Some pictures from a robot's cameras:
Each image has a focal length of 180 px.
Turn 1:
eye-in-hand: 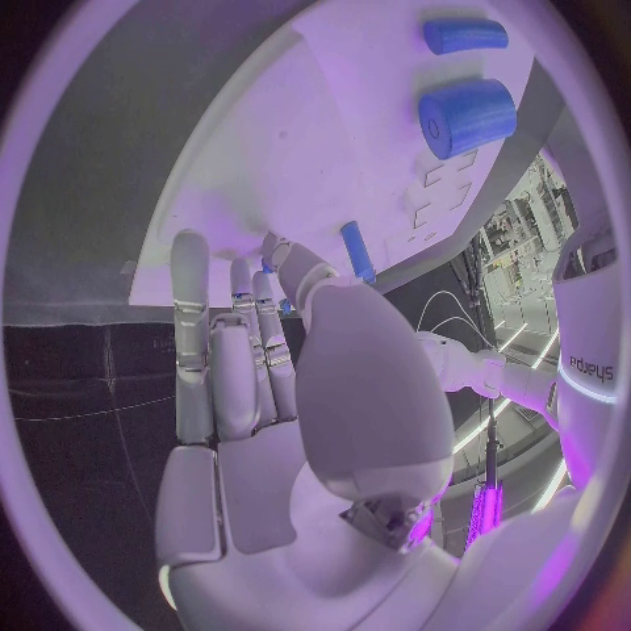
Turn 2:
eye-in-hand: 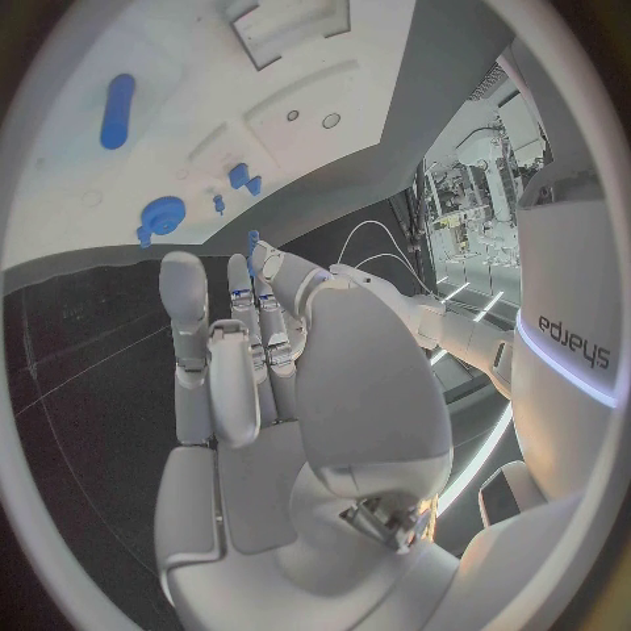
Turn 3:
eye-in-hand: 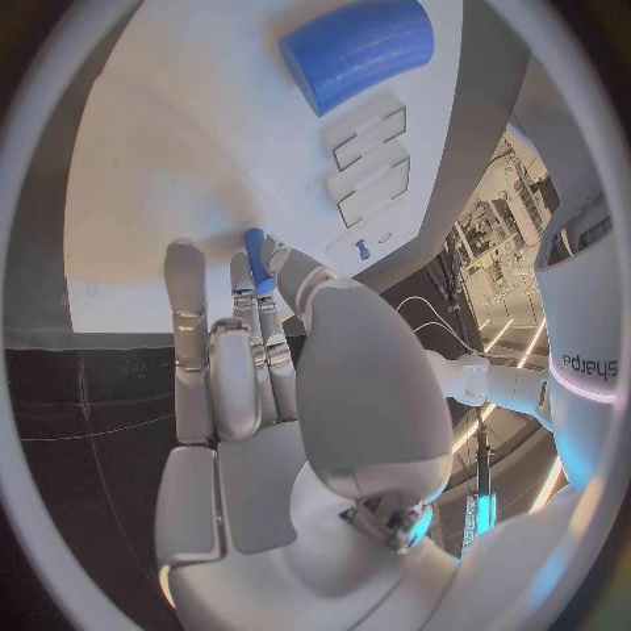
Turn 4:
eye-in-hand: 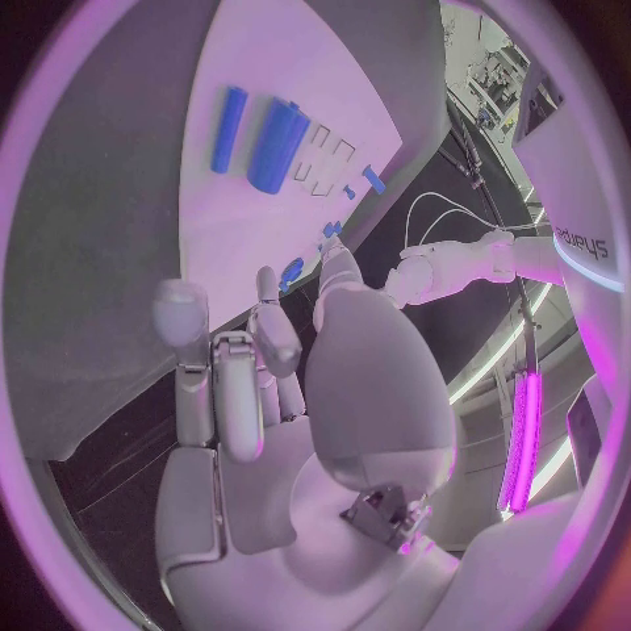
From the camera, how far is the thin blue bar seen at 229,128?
~8.3 centimeters
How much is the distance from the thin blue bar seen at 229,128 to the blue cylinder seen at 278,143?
~3.9 centimeters
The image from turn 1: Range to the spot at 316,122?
~7.2 centimeters
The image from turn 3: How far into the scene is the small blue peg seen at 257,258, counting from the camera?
~11.9 centimeters
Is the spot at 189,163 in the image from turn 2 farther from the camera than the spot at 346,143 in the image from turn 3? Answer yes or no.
yes
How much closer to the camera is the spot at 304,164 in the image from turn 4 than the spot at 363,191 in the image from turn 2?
29.0 centimeters
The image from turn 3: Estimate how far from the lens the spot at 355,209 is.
~13.9 centimeters
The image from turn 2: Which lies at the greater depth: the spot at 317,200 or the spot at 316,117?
the spot at 317,200
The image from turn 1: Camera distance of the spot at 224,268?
~16.3 centimeters
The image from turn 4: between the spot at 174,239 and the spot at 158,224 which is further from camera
the spot at 174,239
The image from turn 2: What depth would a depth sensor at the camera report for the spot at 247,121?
~12.3 centimeters
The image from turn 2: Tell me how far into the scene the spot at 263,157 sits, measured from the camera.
~18.2 centimeters
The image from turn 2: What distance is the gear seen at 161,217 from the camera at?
~16.3 centimeters
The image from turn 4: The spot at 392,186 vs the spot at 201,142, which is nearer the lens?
the spot at 201,142
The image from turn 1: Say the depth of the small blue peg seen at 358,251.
~13.8 centimeters
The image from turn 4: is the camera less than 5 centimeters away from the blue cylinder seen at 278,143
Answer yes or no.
no
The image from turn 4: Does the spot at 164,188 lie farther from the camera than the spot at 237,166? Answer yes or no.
no
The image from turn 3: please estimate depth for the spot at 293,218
~14.9 centimeters
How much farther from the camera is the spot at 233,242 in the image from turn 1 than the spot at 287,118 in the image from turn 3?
6.1 centimeters
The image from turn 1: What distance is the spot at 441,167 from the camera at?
~10.1 centimeters
